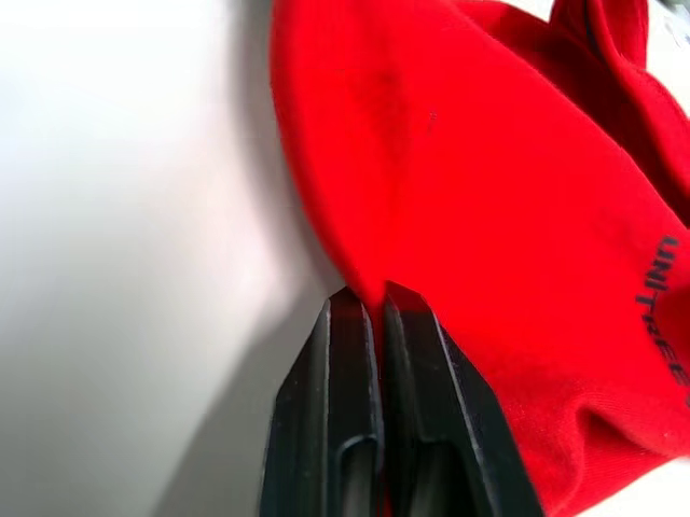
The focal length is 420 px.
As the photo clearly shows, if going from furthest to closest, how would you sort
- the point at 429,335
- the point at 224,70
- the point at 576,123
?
the point at 576,123, the point at 224,70, the point at 429,335

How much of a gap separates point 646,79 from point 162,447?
0.236 m

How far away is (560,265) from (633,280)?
3.1 cm

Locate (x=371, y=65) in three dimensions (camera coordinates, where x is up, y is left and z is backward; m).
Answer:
(0.049, -0.007, -0.108)

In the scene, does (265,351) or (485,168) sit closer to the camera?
(265,351)

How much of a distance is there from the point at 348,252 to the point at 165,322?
38 mm

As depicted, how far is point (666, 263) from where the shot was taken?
0.136 m

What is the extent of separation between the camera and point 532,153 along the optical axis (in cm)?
13.1

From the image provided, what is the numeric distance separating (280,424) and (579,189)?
121mm

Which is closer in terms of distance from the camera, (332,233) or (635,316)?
(332,233)

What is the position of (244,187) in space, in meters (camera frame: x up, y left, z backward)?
(0.015, 0.022, -0.094)

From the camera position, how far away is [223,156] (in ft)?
0.309

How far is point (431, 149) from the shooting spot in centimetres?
11.2

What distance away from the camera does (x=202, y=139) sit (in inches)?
3.69

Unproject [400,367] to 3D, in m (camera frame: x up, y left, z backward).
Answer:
(-0.018, -0.009, -0.068)

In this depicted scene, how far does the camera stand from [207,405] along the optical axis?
0.078 meters

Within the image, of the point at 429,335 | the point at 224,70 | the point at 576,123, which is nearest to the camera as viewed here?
the point at 429,335

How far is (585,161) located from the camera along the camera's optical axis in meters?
0.136

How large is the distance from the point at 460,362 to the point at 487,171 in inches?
2.79

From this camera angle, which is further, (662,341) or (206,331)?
(662,341)

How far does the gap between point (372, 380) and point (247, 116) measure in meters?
0.068

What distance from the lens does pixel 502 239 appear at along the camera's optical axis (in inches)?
4.57

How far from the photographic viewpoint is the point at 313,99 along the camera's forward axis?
96 millimetres
